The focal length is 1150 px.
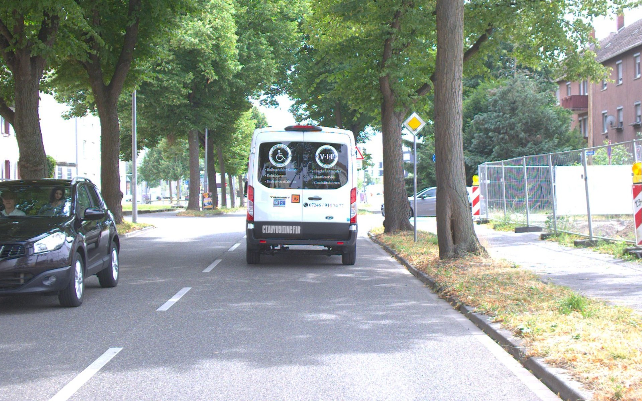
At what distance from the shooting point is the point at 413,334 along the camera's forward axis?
37.8ft

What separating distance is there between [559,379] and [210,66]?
4731 centimetres

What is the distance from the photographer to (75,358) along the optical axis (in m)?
9.77

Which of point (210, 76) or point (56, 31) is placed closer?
point (56, 31)

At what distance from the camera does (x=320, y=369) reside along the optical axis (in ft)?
30.5

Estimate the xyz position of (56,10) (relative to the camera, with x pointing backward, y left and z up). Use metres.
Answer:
(-23.76, 5.44, 3.83)

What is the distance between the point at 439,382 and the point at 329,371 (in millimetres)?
979

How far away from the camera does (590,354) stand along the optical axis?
897 centimetres

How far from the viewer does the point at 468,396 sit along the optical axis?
8251 mm

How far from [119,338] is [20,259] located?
3184 millimetres

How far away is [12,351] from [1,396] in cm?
235

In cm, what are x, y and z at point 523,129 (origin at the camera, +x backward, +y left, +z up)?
(-5827, -1039, 337)

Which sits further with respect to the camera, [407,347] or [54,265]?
[54,265]

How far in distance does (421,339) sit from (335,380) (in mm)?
2511

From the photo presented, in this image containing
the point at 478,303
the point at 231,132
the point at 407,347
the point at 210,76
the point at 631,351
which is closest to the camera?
the point at 631,351

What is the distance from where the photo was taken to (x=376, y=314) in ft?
43.4

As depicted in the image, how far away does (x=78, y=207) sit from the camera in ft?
52.2

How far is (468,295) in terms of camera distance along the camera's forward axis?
1438cm

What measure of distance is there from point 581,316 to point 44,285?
6298 millimetres

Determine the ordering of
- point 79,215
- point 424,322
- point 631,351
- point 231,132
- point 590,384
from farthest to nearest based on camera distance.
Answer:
point 231,132 > point 79,215 > point 424,322 > point 631,351 > point 590,384

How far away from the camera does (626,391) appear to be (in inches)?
292

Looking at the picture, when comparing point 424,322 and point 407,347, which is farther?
point 424,322

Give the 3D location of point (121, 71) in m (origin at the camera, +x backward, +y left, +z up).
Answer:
(-35.30, 6.09, 3.84)
